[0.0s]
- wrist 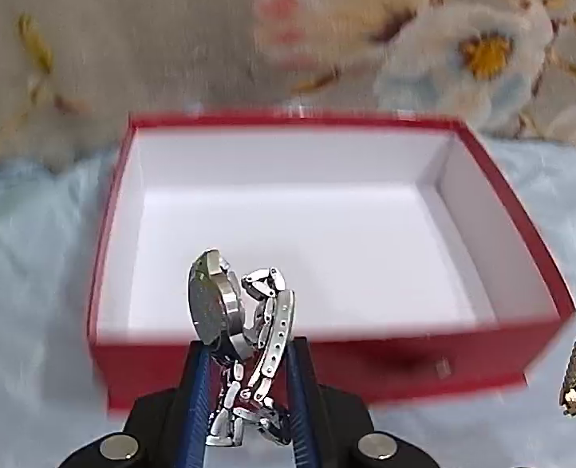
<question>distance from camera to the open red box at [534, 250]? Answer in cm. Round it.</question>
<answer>Its depth is about 36 cm.</answer>
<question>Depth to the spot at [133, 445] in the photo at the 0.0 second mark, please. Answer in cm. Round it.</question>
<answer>The camera is 7 cm from the spot at [133, 445] in the photo at the 0.0 second mark.</answer>
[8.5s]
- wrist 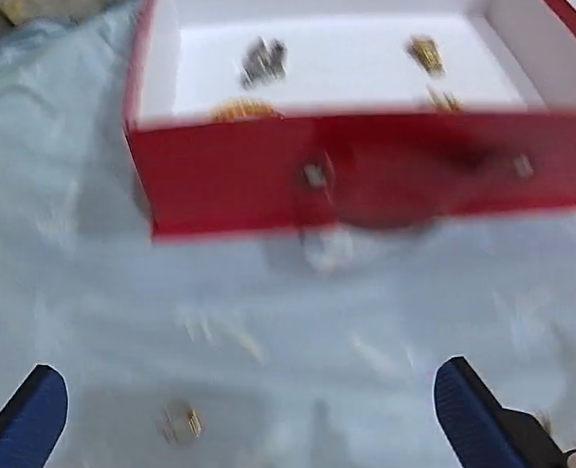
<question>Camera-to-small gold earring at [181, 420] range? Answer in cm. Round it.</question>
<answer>Estimated at 22 cm.</answer>
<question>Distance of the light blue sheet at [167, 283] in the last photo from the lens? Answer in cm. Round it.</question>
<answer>Its depth is about 28 cm.</answer>
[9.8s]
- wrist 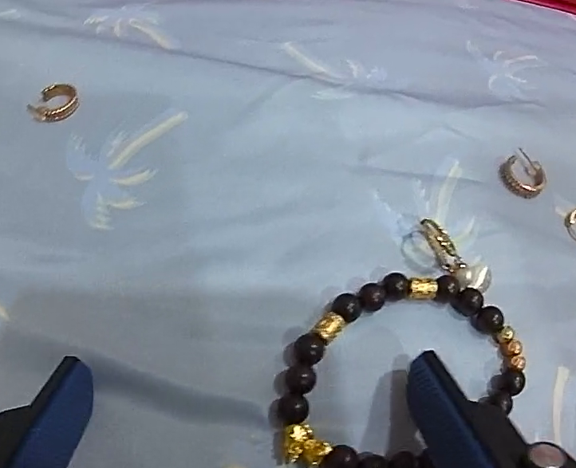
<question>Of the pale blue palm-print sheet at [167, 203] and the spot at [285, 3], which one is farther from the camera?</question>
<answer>The spot at [285, 3] sits farther back.</answer>
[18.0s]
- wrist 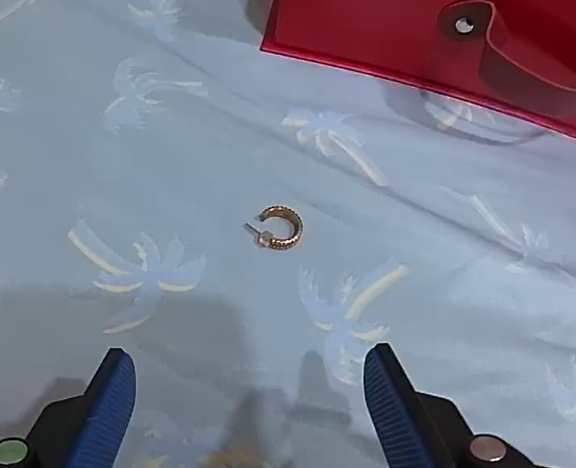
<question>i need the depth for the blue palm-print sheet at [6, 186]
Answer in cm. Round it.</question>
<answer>It's about 18 cm away.</answer>
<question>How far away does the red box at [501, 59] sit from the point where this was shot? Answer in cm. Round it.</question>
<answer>The depth is 20 cm.</answer>
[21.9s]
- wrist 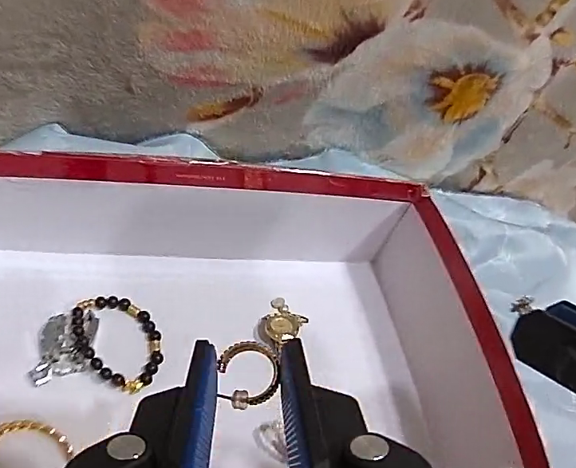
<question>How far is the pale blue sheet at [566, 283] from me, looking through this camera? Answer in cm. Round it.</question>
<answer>Close to 46 cm.</answer>
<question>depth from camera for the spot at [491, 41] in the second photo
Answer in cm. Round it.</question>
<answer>Depth: 43 cm.</answer>
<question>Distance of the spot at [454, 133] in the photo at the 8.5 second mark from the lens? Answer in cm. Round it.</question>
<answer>The camera is 25 cm from the spot at [454, 133] in the photo at the 8.5 second mark.</answer>
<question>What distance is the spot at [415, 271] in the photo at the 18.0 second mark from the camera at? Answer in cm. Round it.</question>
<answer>Estimated at 19 cm.</answer>
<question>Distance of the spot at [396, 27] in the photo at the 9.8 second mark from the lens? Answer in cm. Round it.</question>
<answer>It's 22 cm away.</answer>
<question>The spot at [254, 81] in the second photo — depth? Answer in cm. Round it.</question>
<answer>Roughly 38 cm.</answer>
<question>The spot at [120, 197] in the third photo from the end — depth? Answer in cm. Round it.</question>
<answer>Approximately 15 cm.</answer>
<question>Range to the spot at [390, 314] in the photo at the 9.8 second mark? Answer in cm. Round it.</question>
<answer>13 cm from the camera.</answer>
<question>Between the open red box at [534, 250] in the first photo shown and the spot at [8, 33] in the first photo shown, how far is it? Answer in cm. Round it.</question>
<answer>Somewhere around 51 cm.</answer>
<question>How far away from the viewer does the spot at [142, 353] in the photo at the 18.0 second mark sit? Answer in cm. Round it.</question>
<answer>Its depth is about 15 cm.</answer>
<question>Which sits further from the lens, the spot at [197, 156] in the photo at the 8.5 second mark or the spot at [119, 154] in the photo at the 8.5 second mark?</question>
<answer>The spot at [119, 154] in the photo at the 8.5 second mark is the more distant one.</answer>
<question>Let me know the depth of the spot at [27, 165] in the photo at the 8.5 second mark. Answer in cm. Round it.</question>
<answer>The spot at [27, 165] in the photo at the 8.5 second mark sits about 33 cm away.</answer>
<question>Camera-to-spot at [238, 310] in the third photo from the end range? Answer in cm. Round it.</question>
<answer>Maybe 13 cm.</answer>
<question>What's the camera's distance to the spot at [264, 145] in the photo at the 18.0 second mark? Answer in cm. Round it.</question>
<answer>The spot at [264, 145] in the photo at the 18.0 second mark sits about 21 cm away.</answer>
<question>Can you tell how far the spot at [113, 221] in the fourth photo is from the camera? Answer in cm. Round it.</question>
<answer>Roughly 18 cm.</answer>
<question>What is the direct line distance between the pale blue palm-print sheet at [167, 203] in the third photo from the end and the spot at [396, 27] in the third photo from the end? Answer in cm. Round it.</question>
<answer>My estimate is 14 cm.</answer>
